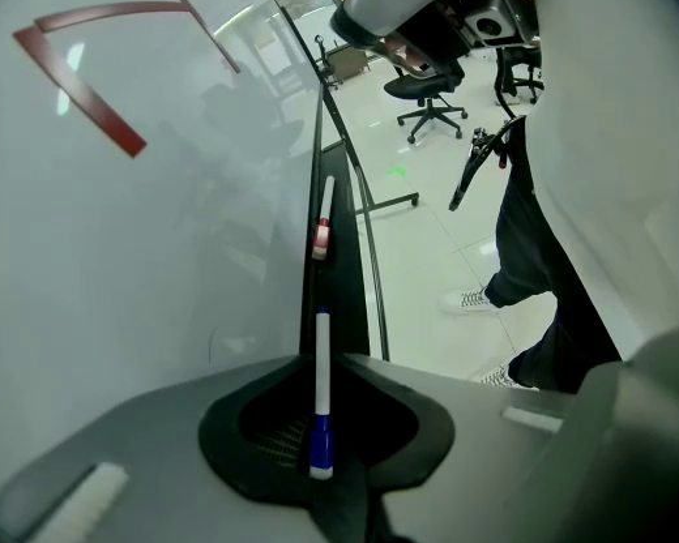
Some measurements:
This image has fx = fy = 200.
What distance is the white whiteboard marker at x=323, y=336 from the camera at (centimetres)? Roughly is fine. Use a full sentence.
Measured from the camera, the white whiteboard marker at x=323, y=336 is 12 cm away.
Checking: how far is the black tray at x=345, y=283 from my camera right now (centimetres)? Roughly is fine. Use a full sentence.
From the viewpoint of this photo, the black tray at x=345, y=283 is 16 cm away.
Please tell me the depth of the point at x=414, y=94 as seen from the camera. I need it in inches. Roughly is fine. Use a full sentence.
Along the camera's viewing axis, the point at x=414, y=94 is 44 in out.
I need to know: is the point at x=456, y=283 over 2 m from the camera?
nope
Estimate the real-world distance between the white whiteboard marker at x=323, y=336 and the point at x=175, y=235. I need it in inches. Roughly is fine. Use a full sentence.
The real-world distance between the white whiteboard marker at x=323, y=336 and the point at x=175, y=235 is approximately 4 in.
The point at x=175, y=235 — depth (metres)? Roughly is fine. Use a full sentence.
The estimated depth of the point at x=175, y=235 from the camera is 0.06 m.
